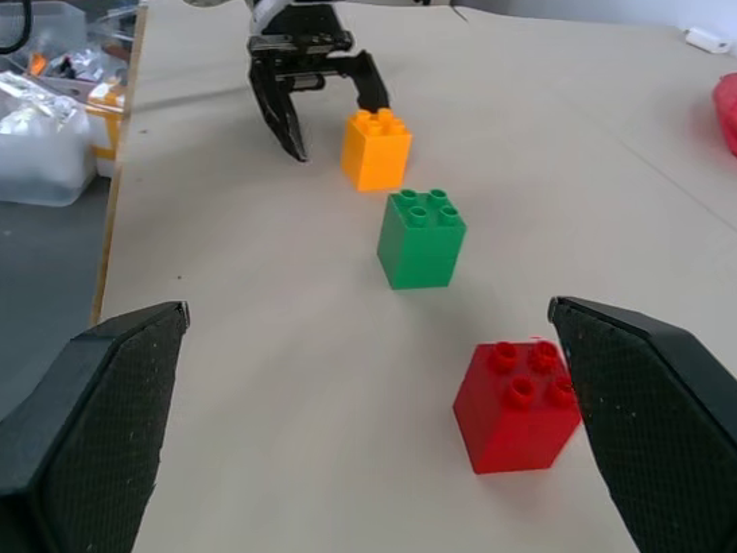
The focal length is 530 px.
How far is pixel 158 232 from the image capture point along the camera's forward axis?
0.911ft

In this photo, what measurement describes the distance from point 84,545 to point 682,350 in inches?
3.16

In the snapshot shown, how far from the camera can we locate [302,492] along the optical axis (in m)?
0.18

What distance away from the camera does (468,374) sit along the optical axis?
0.20 metres

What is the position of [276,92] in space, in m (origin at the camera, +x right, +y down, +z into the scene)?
(-0.060, -0.120, 0.343)

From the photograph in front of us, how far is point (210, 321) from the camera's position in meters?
0.23

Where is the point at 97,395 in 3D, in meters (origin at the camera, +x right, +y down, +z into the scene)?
(-0.034, 0.015, 0.065)

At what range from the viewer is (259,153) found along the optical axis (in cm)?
35.8

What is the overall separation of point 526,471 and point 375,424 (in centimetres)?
5.8

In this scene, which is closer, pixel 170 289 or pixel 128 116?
pixel 170 289

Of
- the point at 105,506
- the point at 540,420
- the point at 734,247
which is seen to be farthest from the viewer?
the point at 734,247

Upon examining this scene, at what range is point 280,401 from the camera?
20.7cm

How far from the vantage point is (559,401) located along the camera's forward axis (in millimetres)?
179

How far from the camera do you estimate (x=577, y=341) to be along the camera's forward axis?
0.10 metres

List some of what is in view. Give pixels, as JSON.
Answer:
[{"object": "clear plastic bin", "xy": [22, 113]}]

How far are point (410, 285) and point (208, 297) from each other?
98 mm

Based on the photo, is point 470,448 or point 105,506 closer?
point 105,506

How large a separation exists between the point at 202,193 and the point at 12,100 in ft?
3.99
